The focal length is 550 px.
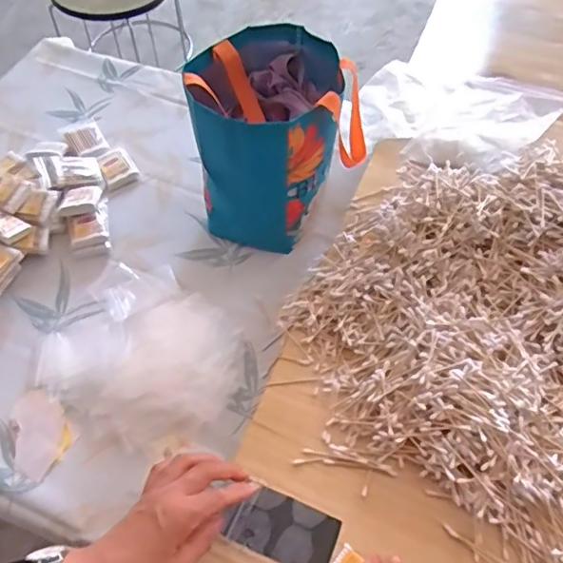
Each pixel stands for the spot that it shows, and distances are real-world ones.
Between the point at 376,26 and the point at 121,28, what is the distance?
3.040 ft

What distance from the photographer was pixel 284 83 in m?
0.82

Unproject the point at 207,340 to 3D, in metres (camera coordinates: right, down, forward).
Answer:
(-0.098, 0.079, 0.737)

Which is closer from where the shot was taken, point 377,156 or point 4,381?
point 4,381

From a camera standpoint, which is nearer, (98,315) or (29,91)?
(98,315)

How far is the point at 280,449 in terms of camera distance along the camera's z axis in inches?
24.63

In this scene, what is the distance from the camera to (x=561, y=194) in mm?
733

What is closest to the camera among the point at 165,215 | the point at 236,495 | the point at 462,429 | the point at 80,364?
the point at 236,495

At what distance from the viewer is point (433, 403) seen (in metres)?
0.60

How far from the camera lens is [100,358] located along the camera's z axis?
732mm

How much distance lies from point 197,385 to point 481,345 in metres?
0.35

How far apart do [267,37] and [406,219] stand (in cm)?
33.4

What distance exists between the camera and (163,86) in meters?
1.13

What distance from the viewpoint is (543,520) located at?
572mm

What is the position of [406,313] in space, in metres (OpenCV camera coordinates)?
(0.152, 0.039, 0.673)

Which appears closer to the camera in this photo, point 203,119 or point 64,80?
point 203,119

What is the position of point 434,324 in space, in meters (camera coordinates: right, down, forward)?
(0.176, 0.050, 0.638)

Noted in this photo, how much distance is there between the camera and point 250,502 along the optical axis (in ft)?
1.93

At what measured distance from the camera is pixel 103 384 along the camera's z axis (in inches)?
28.17

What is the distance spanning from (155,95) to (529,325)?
32.69 inches

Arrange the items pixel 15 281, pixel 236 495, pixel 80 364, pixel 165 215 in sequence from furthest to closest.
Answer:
pixel 165 215 > pixel 15 281 > pixel 80 364 > pixel 236 495

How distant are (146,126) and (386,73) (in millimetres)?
460

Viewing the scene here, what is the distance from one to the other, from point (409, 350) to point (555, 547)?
24.5cm
